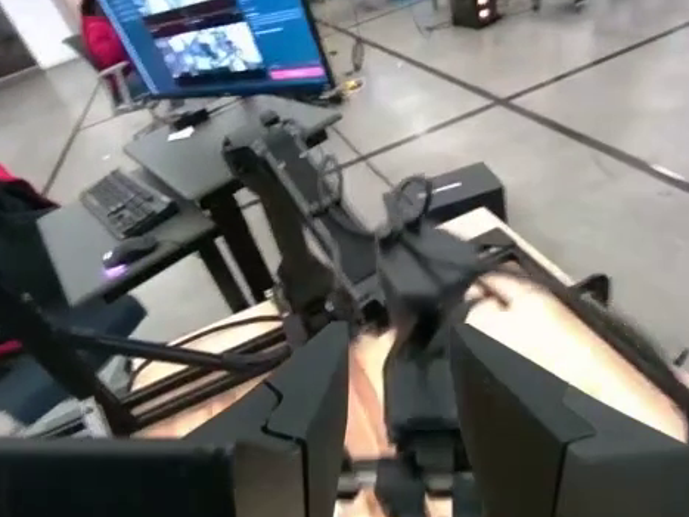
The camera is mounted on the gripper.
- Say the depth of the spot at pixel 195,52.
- roughly 120.4 cm
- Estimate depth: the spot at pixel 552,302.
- roughly 76.7 cm
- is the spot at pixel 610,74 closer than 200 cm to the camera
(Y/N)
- N
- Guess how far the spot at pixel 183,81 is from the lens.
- roughly 131.4 cm
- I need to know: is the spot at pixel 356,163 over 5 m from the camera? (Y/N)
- N
